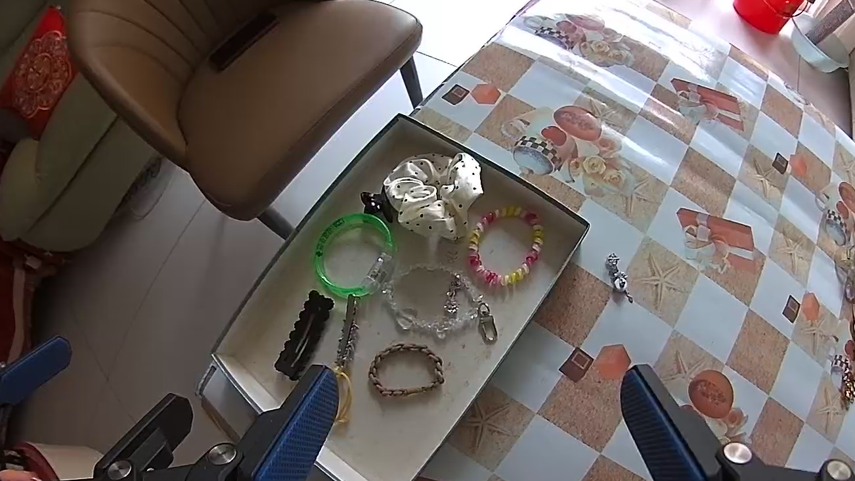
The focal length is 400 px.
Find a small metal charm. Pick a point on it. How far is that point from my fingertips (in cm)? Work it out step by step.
Where the fingertips would meet: pixel (481, 374), depth: about 12.9 cm
Small metal charm: pixel (618, 275), depth: about 35.2 cm
Forward = object depth - fingertip depth = 35.2 - 12.9 = 22.3 cm
Right of the fingertips: about 12.6 cm
Down from the fingertips: about -2.5 cm
Total distance = sqrt(forward^2 + right^2 + down^2) = sqrt(22.3^2 + 12.6^2 + (-2.5)^2) = 25.7 cm
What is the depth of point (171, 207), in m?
1.057
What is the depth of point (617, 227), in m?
0.369
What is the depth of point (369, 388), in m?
0.327
